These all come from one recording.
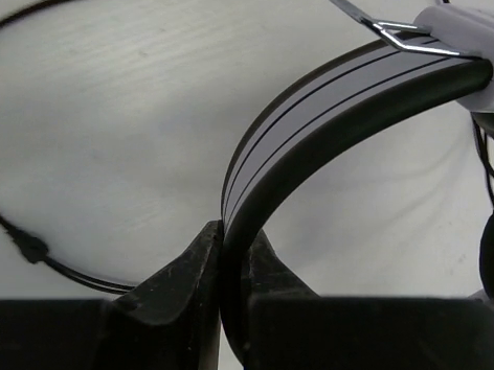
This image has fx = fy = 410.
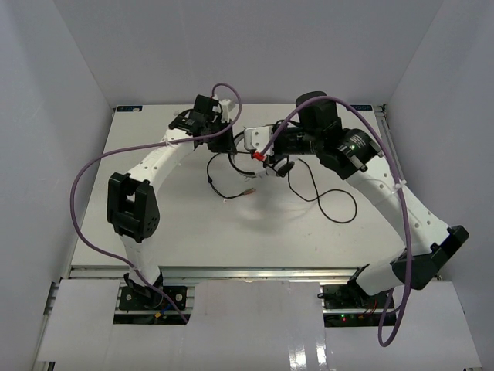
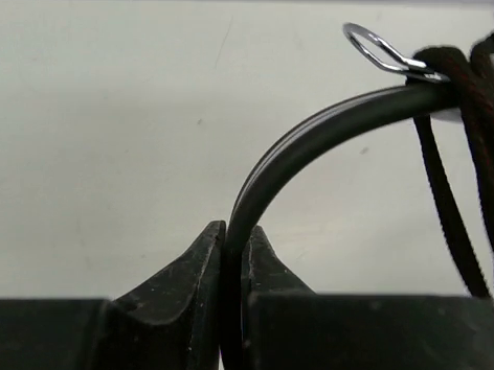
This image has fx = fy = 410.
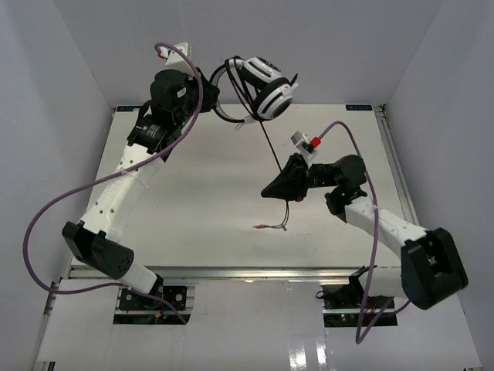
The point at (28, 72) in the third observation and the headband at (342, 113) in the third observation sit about forty-six centimetres from each other.
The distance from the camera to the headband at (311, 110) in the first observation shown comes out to eleven centimetres.
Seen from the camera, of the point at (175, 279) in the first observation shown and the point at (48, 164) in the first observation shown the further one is the point at (48, 164) in the first observation shown.
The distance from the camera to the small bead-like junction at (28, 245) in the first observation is twenty-six centimetres.
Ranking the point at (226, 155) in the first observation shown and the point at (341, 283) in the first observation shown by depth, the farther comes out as the point at (341, 283) in the first observation shown.
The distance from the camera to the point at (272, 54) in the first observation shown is thirty centimetres.
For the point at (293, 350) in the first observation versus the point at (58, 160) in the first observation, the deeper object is the point at (58, 160) in the first observation.
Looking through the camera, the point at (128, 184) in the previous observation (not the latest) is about forty-five centimetres away.
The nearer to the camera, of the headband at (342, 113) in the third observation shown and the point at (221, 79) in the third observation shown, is the headband at (342, 113) in the third observation shown.
